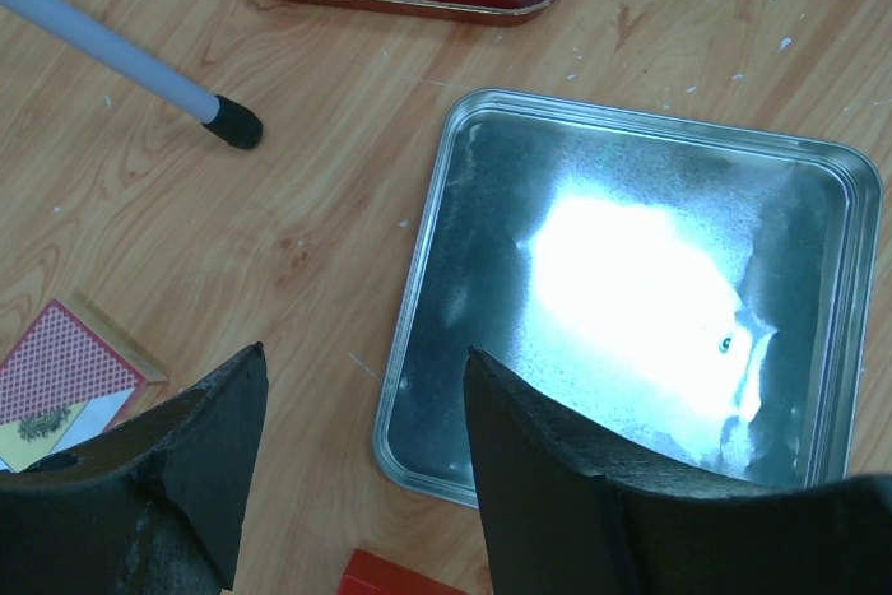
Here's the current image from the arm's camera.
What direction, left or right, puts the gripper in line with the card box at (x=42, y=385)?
Left.
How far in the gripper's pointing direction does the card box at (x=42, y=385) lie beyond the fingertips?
5 cm.
